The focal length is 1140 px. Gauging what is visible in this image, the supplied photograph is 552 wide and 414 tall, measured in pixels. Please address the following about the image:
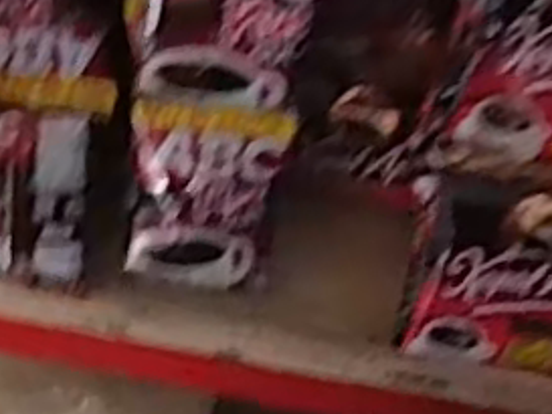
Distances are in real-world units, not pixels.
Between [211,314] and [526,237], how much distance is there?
0.151 metres

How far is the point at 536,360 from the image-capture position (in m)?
0.523

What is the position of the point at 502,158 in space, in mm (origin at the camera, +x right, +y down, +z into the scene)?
(97, -21, 509)

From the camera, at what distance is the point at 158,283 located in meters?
0.550

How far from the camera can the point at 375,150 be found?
1.884 feet

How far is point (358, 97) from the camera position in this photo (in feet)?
1.894

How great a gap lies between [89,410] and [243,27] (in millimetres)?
485

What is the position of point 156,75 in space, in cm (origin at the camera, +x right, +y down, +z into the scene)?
(-5.1, -5.6, 48.1)

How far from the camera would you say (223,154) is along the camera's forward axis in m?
0.512

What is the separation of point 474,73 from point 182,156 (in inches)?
5.22

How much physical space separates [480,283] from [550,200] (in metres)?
0.047

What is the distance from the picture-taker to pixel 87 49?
0.521m

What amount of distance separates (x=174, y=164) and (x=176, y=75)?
5.0 centimetres

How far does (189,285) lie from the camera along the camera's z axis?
0.548 metres

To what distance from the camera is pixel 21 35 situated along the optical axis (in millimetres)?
501

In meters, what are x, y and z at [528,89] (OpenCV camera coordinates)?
(0.107, -0.050, 0.503)

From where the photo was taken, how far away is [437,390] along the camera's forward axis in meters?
0.557

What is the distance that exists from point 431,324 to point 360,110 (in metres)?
0.119
